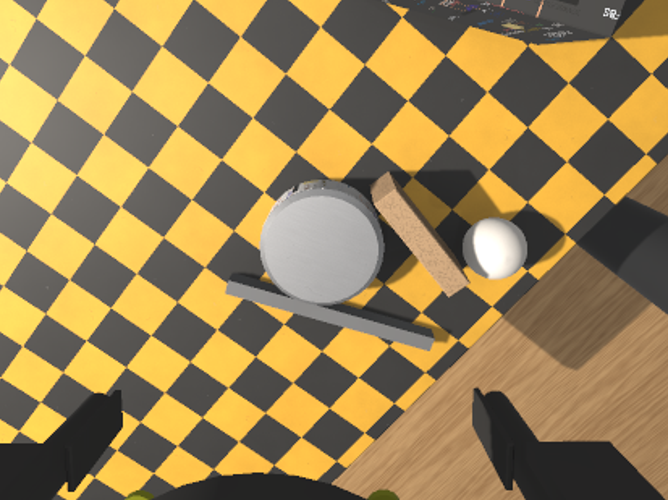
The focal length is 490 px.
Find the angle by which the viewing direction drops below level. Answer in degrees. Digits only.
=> 69
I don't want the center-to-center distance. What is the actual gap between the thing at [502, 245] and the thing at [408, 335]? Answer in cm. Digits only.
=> 6.3
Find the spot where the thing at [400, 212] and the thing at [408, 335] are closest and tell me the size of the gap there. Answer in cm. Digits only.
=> 5.0
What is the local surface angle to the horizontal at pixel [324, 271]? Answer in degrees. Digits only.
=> 0
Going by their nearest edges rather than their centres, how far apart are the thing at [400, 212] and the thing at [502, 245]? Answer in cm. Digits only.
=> 0.5
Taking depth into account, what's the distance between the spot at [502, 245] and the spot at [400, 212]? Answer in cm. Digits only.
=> 7.4
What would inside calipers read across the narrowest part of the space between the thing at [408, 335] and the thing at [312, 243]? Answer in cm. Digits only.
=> 0.8
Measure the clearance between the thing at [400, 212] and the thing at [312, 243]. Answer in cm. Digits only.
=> 0.7
